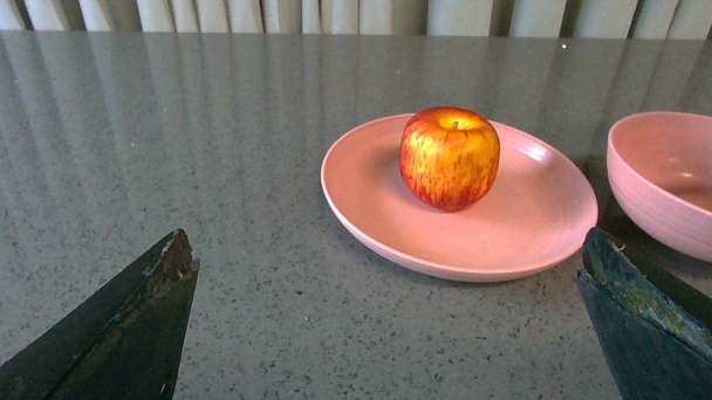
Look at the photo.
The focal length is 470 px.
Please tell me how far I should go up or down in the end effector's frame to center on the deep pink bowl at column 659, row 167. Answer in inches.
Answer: down by 5.2 in
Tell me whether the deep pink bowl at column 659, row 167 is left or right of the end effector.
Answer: right
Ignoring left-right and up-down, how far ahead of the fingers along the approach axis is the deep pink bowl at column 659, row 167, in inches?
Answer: 8.8 in
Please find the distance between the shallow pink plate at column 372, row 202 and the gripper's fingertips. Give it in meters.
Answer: 0.247 m
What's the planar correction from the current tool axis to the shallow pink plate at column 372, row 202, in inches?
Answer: right by 0.7 in and down by 5.7 in
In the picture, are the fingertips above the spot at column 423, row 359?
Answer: yes
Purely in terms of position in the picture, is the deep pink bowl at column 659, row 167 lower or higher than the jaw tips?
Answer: higher
